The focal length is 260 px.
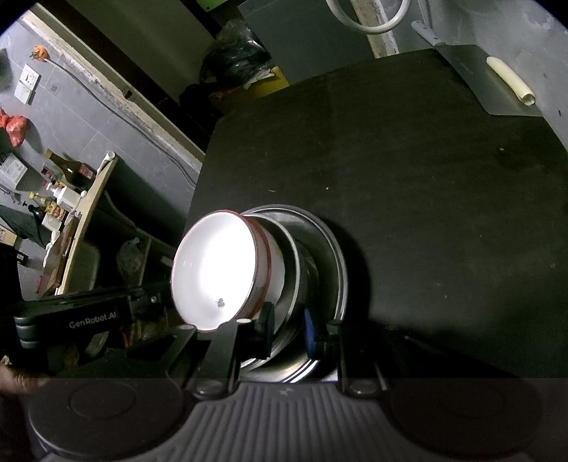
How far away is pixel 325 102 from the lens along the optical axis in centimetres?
33.8

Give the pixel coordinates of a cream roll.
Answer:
[511,80]

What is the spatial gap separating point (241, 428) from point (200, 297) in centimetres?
12.9

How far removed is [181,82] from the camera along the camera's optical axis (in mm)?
1460

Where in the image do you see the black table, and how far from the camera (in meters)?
(426,178), 0.222 meters

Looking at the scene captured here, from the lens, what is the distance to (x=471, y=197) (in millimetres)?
193

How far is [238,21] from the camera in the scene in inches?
46.25

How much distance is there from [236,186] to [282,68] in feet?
2.85

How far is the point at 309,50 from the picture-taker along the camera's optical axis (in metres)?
0.83

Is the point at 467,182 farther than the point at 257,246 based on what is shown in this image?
Yes

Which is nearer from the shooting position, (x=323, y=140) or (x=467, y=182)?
(x=467, y=182)

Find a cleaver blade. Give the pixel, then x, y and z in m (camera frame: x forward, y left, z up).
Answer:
(490, 89), at (0.214, -0.254, 0.198)

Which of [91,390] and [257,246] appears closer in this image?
[91,390]

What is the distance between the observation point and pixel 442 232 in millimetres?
196

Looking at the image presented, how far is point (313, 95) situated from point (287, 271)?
0.32 meters

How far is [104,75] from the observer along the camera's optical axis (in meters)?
0.52

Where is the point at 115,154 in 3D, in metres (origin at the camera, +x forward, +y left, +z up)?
(0.800, 0.660, 0.348)

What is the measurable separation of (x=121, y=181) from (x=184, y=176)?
11.96 inches

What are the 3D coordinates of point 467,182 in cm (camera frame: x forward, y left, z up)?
(20.0, -16.5, 5.9)

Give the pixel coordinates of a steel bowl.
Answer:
(302, 263)

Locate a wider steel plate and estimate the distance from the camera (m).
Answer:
(337, 256), 0.185 m

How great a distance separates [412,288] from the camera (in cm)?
19.2
